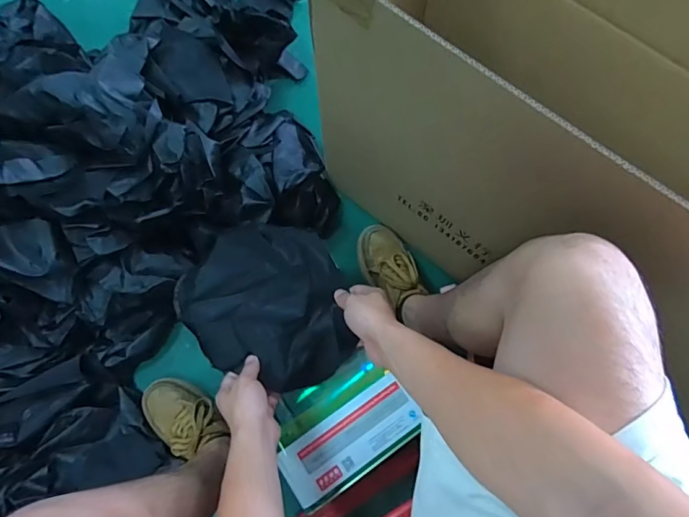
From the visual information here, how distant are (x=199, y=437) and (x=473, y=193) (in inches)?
23.12

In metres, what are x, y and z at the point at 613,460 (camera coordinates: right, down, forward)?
(0.177, 0.133, 0.293)

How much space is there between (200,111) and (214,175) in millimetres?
130

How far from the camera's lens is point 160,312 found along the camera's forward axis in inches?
33.44

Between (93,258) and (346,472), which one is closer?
(346,472)

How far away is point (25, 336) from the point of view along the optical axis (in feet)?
2.556

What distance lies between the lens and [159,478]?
0.540 m

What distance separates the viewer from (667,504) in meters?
0.267

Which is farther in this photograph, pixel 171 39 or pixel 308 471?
pixel 171 39

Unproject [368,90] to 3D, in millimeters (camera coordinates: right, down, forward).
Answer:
(34, -236, 624)

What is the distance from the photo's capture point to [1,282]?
2.465 feet

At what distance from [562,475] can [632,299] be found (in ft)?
0.519

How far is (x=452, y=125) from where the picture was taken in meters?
0.618

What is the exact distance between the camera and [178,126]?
0.783 metres

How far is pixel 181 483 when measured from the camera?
0.531 meters

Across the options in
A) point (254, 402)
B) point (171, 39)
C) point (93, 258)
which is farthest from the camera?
point (171, 39)

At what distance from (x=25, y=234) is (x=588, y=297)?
851 millimetres

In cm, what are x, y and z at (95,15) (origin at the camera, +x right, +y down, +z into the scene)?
(-58.7, -57.2, 105.1)

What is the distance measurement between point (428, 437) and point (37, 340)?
71.0 cm

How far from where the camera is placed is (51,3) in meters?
1.046

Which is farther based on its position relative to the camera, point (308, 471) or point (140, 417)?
point (140, 417)

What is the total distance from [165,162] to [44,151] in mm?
204

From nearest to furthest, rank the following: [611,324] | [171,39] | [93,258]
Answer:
[611,324], [93,258], [171,39]
